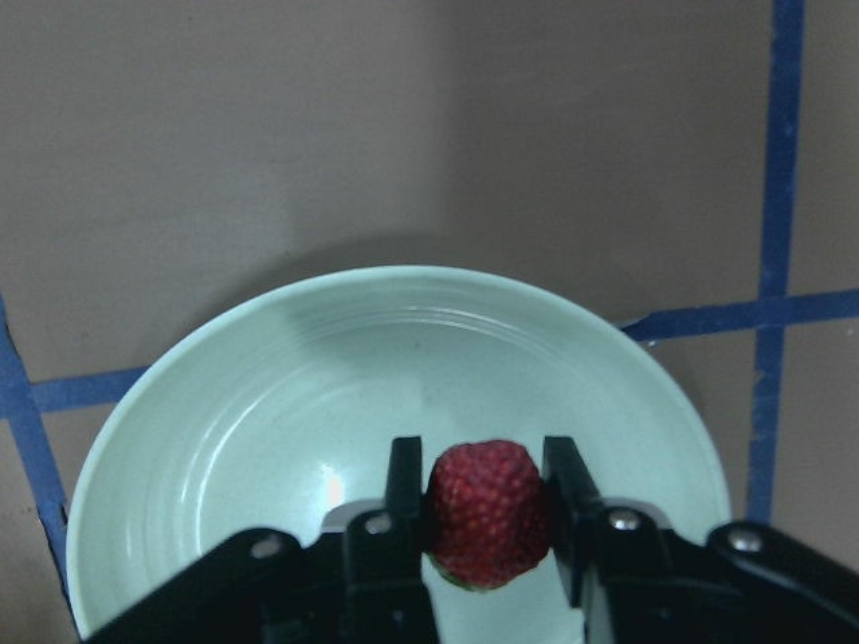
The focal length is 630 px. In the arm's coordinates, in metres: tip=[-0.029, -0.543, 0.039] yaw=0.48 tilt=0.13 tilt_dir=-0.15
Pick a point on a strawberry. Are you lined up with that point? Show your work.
Strawberry: pixel (485, 499)
Spot straight below the gripper: (485, 472)
Gap right in the picture ~ -0.004 m
Gap up in the picture ~ 0.009 m (as if seen from straight overhead; perspective puts the point's pixel below the landing spot)
Picture right, in the arm's axes = (cos(yaw), sin(yaw)) = (cos(0.48), sin(0.48)) = (0.887, 0.462)
Picture up, in the arm's axes = (-sin(yaw), cos(yaw)) = (-0.462, 0.887)
Move = gap right * picture right + gap up * picture up = -0.004 * (0.887, 0.462) + 0.009 * (-0.462, 0.887) = (-0.008, 0.006) m
Goal = tip + move = (-0.029, -0.543) + (-0.008, 0.006) = (-0.037, -0.537) m
Distance to move = sqrt((-0.008)**2 + 0.006**2) = 0.010 m
Lined up (within 0.02 m)? 0.010 < 0.02, so yes
